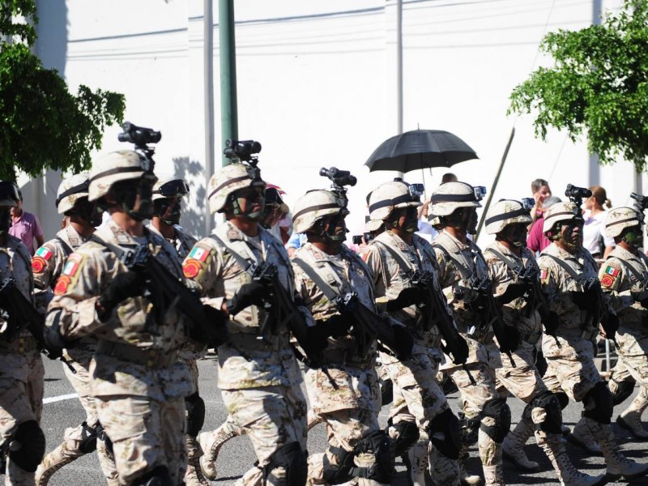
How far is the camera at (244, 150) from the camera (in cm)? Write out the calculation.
Opposite edges: (223, 150), (260, 150)
Physical size ≈ 21.8 cm
Size in pixels = 260 - 223 = 37 px
Focal length ≈ 1100 px
Distance from the camera = focal length * physical size / size in pixels = 1100 * 21.8 / 37 = 648.1 cm
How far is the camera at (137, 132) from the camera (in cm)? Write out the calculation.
Opposite edges: (121, 126), (161, 138)
Physical size ≈ 21.3 cm
Size in pixels = sqrt((161 - 121)^2 + (138 - 126)^2) = 42 px
Distance from the camera = focal length * physical size / size in pixels = 1100 * 21.3 / 42 = 557.9 cm
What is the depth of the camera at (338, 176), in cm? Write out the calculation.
Opposite edges: (319, 171), (356, 182)
Physical size ≈ 25.3 cm
Size in pixels = sqrt((356 - 319)^2 + (182 - 171)^2) = 39 px
Distance from the camera = focal length * physical size / size in pixels = 1100 * 25.3 / 39 = 713.6 cm
